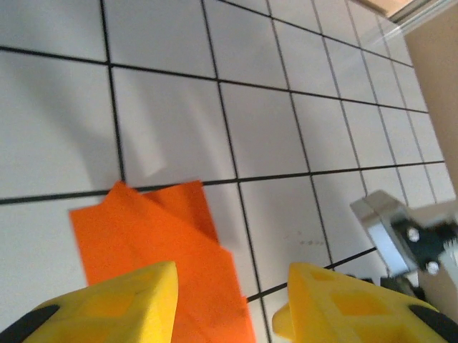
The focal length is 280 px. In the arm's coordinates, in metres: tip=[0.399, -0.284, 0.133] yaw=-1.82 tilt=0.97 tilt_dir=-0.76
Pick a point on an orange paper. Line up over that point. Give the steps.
Orange paper: at (132, 231)
Spot straight below the gripper: (127, 274)
Gap right in the picture ≈ 0.000 m
Gap up in the picture ≈ 0.028 m
Picture right, in the arm's axes = (cos(yaw), sin(yaw)) = (cos(-1.82), sin(-1.82)) = (-0.247, -0.969)
Picture up, in the arm's axes = (-sin(yaw), cos(yaw)) = (0.969, -0.247)
Move = gap right × picture right + gap up × picture up = 0.000 × (-0.247, -0.969) + 0.028 × (0.969, -0.247) = (0.027, -0.007) m
Target = tip + move = (0.399, -0.284) + (0.027, -0.007) = (0.426, -0.291) m
Distance to move = √(0.027² + (-0.007)²) = 0.028 m
Lined up before moving (within 0.02 m)? 0.028 ≥ 0.02, so no
